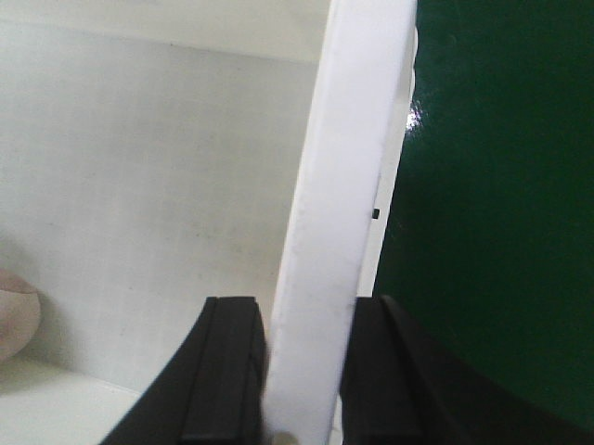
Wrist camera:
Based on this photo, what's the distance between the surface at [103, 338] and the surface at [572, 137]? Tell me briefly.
approx 37.1 centimetres
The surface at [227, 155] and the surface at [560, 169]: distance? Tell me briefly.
roughly 23.5 centimetres
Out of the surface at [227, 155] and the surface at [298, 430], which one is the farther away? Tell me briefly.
The surface at [227, 155], by depth.
